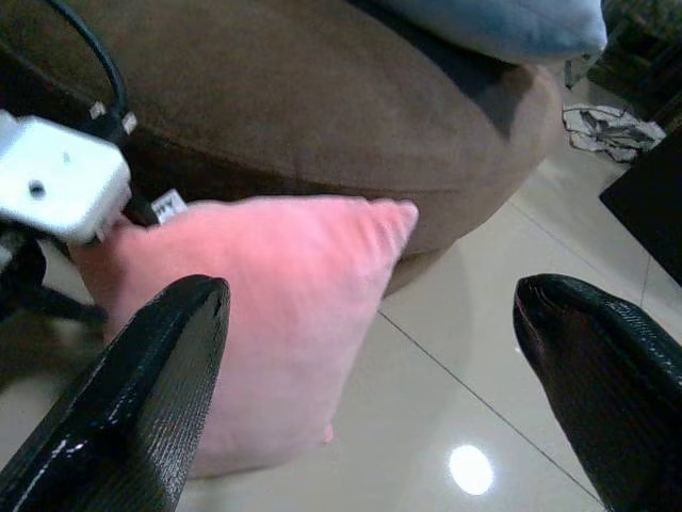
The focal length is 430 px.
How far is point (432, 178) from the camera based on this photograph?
0.432 m

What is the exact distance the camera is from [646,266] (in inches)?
45.41

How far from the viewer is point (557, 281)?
8.7cm

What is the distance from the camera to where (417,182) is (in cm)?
42.4

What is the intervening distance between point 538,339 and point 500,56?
440mm

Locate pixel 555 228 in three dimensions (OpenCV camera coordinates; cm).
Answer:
(55.5, -5.5, 109.6)

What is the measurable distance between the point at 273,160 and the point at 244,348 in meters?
0.152

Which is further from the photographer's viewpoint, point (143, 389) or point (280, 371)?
point (280, 371)

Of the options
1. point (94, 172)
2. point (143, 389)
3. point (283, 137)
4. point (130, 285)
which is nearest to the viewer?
point (143, 389)

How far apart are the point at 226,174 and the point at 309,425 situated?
0.892 ft

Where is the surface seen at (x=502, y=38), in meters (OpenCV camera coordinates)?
(0.161, -0.207, 0.421)

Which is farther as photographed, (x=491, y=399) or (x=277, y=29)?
(x=491, y=399)

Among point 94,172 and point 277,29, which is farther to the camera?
point 277,29

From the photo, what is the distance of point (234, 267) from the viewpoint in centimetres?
30.9

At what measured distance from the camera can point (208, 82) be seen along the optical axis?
0.336 meters

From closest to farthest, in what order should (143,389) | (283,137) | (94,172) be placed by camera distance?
1. (143,389)
2. (94,172)
3. (283,137)

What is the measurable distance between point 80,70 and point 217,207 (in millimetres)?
148

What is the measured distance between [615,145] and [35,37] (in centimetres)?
165.3

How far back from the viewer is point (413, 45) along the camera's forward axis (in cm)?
44.0

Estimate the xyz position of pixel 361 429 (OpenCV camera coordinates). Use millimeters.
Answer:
(34, 254, 614)

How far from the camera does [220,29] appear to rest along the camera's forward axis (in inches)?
13.90

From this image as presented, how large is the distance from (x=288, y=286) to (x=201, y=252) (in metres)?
0.067

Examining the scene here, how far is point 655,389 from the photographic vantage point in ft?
0.201
